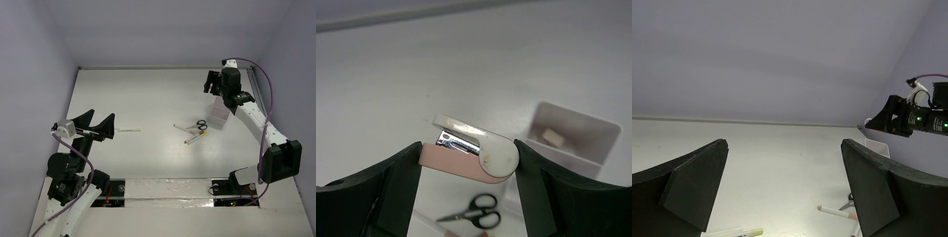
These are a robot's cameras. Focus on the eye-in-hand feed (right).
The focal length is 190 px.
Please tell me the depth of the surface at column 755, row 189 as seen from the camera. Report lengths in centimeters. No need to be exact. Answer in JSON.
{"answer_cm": 55}

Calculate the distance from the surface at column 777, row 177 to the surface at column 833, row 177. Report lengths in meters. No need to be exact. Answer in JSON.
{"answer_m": 0.21}

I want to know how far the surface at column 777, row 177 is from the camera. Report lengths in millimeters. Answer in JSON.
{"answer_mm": 608}

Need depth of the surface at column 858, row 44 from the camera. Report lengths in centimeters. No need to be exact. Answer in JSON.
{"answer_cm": 83}

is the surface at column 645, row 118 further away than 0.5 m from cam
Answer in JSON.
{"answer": true}

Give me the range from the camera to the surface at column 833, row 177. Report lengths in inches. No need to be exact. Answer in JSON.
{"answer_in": 27}

